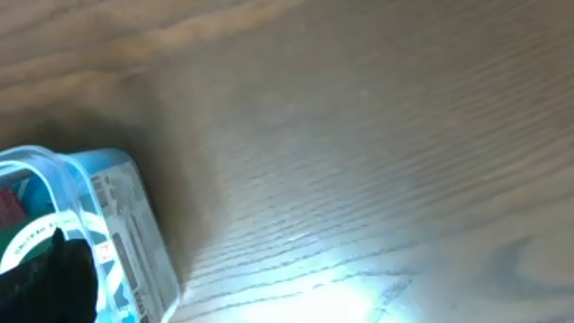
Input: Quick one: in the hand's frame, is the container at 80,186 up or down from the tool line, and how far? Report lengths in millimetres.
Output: down: 73 millimetres
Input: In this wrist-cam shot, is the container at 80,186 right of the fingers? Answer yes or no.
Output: no
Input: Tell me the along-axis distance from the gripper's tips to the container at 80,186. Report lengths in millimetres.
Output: 139 millimetres
